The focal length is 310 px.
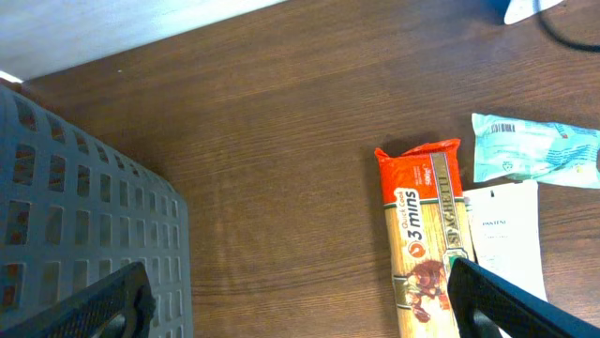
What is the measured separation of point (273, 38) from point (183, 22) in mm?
155

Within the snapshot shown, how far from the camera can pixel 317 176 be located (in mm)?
392

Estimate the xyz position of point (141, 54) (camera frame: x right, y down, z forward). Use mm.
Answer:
(-268, -193, 507)

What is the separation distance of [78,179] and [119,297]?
7.19 inches

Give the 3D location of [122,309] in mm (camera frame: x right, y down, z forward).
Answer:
(-48, 38, 81)

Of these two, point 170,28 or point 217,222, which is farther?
point 170,28

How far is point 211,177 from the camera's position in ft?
1.383

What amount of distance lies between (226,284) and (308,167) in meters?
0.180

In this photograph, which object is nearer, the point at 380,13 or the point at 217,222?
the point at 217,222

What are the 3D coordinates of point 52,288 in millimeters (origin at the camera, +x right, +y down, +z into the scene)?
(-154, 74, 187)

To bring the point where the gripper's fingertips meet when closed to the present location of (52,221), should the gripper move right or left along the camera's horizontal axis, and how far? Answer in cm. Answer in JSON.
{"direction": "left", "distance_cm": 15.8}

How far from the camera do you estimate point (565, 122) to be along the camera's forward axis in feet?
1.142

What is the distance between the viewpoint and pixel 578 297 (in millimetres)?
304

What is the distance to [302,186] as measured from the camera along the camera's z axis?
1.287ft

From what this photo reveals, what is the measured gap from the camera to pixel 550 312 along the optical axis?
0.066 meters

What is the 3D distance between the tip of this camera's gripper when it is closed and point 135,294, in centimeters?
4.8

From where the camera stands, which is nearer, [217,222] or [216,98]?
[217,222]

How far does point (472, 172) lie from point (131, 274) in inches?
14.47

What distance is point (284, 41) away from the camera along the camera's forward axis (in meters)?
0.455

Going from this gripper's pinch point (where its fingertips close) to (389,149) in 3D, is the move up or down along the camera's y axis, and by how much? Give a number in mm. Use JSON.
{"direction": "up", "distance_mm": 59}

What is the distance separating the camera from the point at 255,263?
37.9 cm

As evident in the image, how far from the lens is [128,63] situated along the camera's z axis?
0.507m

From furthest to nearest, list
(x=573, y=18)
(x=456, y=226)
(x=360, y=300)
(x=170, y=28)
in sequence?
(x=170, y=28)
(x=573, y=18)
(x=360, y=300)
(x=456, y=226)

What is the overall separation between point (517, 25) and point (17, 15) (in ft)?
2.274

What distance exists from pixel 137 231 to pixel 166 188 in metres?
0.084

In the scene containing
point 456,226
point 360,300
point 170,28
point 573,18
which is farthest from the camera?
point 170,28

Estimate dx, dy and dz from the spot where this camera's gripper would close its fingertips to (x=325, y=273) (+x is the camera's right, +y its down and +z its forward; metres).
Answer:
(0.030, 0.089, 0.264)
